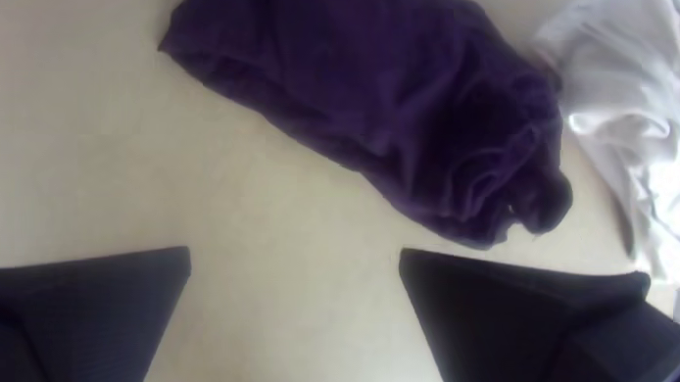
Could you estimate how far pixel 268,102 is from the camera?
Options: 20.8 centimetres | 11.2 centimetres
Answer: 20.8 centimetres
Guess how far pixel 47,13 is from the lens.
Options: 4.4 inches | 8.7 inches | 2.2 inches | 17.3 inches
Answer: 8.7 inches
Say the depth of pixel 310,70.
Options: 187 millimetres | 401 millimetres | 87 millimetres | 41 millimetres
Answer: 187 millimetres
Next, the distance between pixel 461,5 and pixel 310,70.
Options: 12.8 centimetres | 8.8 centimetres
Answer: 12.8 centimetres
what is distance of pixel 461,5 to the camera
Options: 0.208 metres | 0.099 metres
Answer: 0.208 metres
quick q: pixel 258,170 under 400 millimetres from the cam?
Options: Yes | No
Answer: Yes
